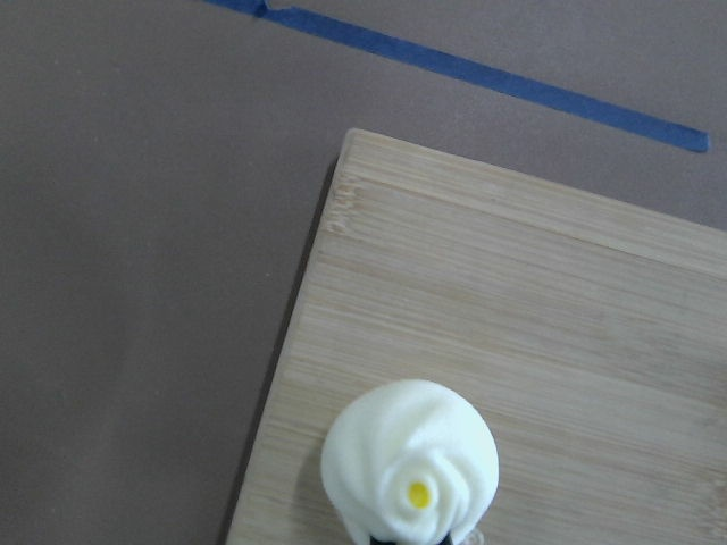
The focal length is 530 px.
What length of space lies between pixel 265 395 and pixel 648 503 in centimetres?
13.9

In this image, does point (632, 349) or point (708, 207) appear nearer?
point (632, 349)

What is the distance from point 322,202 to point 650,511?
162 mm

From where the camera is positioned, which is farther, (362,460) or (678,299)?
(678,299)

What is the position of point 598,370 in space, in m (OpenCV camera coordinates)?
(0.084, 0.036, 0.188)

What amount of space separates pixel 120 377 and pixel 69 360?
0.019 meters

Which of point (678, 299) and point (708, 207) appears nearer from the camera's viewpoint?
point (678, 299)

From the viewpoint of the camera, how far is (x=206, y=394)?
18.9 centimetres

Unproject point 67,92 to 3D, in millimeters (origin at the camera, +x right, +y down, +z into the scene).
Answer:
(-116, -70, 205)

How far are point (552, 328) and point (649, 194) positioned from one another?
7.8 centimetres

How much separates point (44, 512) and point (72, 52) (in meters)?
0.172

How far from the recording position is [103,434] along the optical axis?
18.4 centimetres

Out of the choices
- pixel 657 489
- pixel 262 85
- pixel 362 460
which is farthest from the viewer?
pixel 262 85

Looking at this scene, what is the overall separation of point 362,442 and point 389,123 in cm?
12.6

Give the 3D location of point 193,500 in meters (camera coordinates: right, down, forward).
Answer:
(-0.060, 0.080, 0.183)

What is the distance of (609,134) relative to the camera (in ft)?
0.726

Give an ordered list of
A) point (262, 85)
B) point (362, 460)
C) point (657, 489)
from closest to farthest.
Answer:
point (362, 460) → point (657, 489) → point (262, 85)

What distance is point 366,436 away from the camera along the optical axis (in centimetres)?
15.2

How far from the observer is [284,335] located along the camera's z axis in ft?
0.640

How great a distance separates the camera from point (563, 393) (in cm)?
18.6

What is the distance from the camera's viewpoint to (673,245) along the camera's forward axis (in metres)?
0.200

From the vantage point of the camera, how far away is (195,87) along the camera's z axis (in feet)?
0.687

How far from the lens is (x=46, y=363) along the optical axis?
187mm
